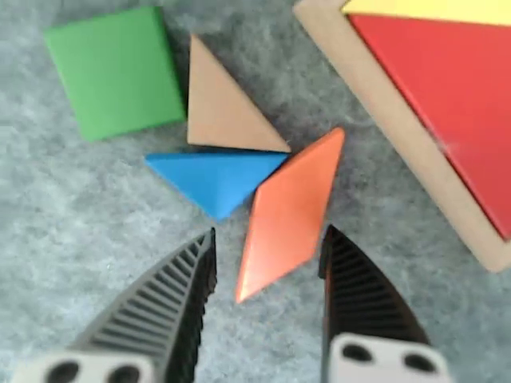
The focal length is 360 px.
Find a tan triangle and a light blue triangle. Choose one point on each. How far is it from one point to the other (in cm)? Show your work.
Tan triangle: pixel (219, 108), depth ≈ 11.5 cm
Light blue triangle: pixel (216, 176), depth ≈ 12.1 cm
Gap in the image plane ≈ 2.2 cm
Depth gap = 12.1 - 11.5 = 0.6 cm
Total distance = √(gap in the image plane² + depth gap²) = √(2.2² + 0.6²) = 2.3 cm
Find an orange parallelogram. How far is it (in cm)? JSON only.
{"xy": [289, 209], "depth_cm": 12.4}
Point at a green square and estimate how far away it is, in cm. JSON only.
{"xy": [114, 71], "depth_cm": 11.2}
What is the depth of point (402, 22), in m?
0.103
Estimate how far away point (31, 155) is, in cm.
13.1
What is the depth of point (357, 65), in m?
0.109
